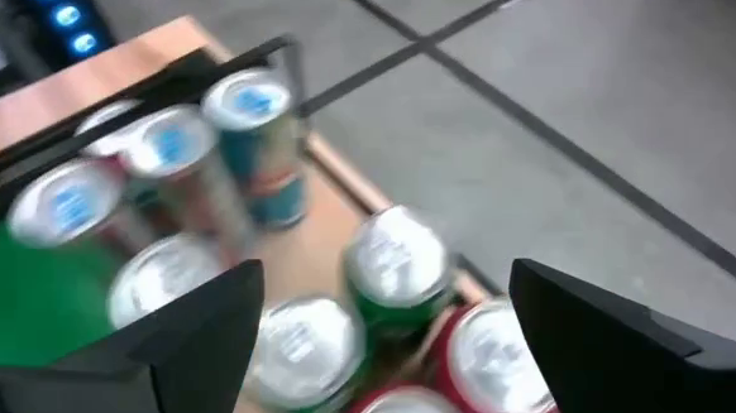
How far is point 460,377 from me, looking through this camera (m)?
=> about 0.192 meters
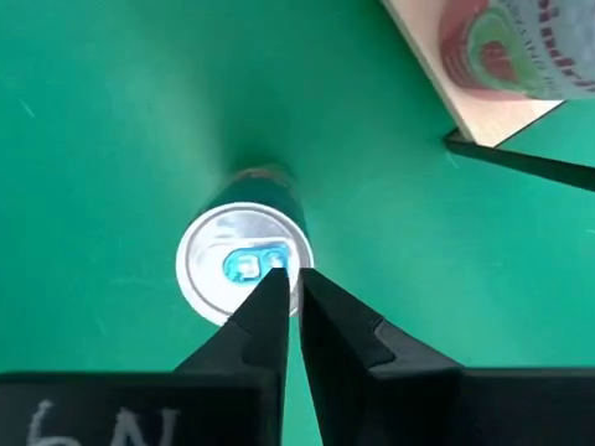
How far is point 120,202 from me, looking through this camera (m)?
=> about 0.279 meters
